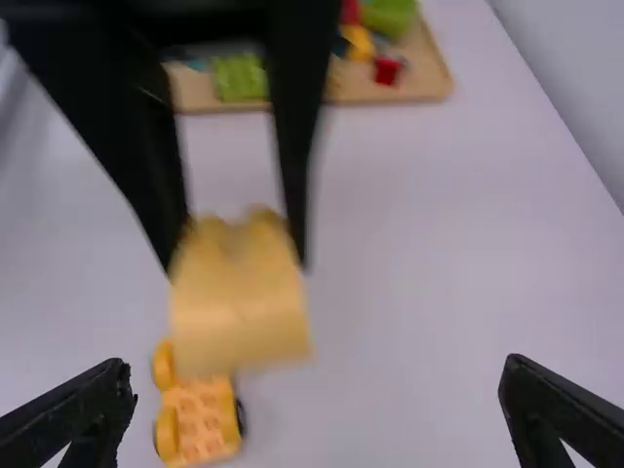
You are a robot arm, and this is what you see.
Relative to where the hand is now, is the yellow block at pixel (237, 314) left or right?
Easy: left.

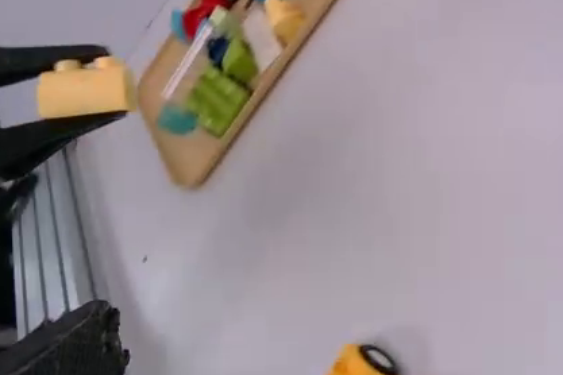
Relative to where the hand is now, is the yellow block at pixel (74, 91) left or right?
Easy: left.

